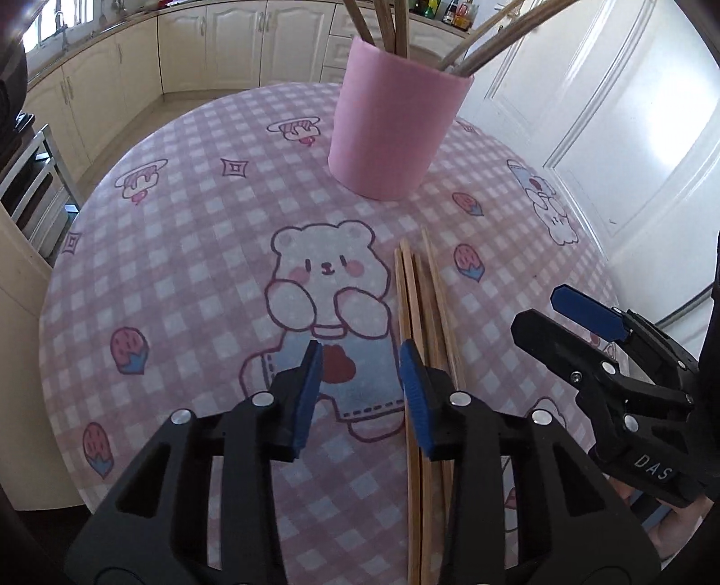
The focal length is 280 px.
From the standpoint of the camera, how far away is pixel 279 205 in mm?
180

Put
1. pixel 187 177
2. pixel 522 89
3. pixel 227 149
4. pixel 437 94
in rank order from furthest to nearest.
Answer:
pixel 522 89
pixel 227 149
pixel 187 177
pixel 437 94

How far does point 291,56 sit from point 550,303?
1.827 metres

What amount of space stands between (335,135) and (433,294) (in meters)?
0.133

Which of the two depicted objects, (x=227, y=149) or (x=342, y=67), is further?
(x=342, y=67)

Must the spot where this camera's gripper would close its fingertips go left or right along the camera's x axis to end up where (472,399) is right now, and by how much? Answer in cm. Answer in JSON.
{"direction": "right", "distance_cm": 3.4}

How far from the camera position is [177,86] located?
129.4 cm

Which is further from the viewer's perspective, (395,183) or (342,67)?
(342,67)

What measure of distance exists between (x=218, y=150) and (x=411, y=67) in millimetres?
170

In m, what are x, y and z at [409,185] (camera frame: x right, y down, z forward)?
(0.036, -0.069, 0.201)

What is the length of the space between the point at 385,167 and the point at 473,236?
9.0 centimetres

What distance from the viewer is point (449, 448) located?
0.064 meters

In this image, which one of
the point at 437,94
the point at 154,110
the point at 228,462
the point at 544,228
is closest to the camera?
the point at 228,462

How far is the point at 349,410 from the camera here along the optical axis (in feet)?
0.415

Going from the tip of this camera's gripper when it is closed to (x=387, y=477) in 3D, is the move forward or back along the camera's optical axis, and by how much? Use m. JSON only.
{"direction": "back", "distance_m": 0.019}

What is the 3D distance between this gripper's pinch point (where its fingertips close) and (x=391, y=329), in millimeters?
29

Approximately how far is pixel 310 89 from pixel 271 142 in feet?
0.442

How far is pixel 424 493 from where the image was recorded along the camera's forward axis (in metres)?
0.108

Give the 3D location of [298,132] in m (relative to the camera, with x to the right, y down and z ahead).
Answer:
(-0.060, -0.134, 0.228)

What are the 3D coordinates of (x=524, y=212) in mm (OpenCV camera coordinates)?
(170, -68, 251)

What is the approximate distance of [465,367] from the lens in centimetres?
15.1

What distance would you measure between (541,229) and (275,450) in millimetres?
295

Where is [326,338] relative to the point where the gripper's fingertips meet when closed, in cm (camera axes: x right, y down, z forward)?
(-1.9, -0.3, 1.3)

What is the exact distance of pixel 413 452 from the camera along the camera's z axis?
0.392ft

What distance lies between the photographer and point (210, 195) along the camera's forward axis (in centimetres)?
17.2

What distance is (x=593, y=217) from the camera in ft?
1.160
